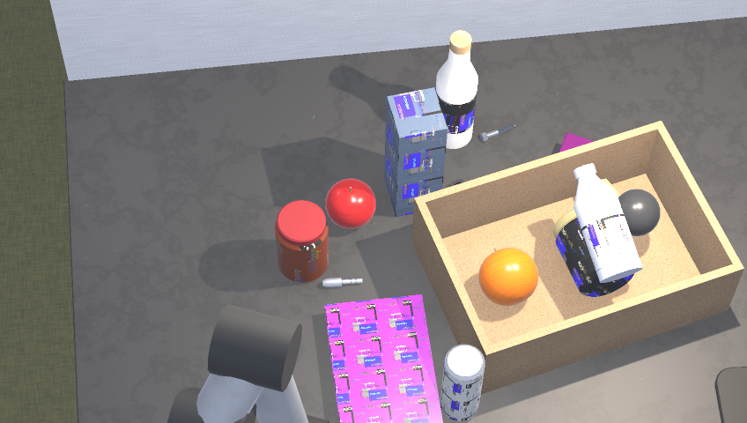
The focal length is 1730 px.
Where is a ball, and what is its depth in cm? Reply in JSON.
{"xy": [639, 211], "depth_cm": 241.4}
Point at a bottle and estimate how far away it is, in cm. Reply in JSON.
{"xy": [458, 91], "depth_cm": 247.0}
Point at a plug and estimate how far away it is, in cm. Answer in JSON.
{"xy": [339, 282], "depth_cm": 245.6}
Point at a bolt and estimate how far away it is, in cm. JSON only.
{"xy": [496, 132], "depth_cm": 259.7}
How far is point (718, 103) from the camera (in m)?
2.642
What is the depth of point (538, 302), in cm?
245.3
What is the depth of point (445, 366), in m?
2.257
